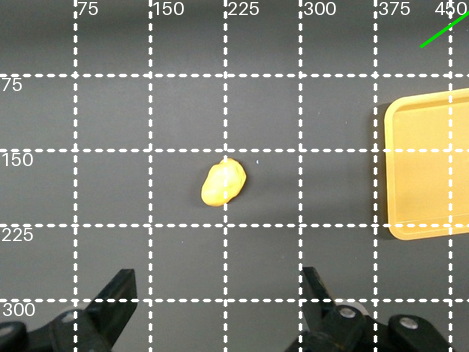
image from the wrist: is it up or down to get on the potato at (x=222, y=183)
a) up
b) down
a
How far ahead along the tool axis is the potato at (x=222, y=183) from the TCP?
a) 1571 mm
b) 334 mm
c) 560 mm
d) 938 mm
b
